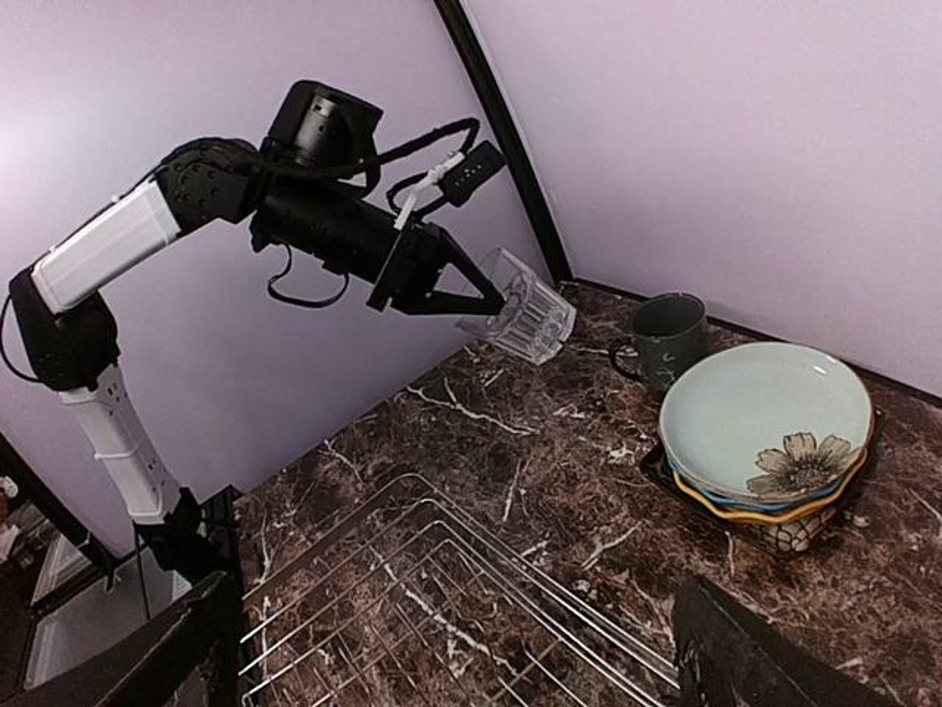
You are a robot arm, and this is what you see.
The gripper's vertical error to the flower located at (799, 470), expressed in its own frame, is 14.1 centimeters down.
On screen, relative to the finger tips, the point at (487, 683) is lower.
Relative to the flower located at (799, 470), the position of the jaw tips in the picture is lower.
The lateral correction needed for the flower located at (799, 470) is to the right.
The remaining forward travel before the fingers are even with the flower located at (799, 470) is 20.1 centimeters.
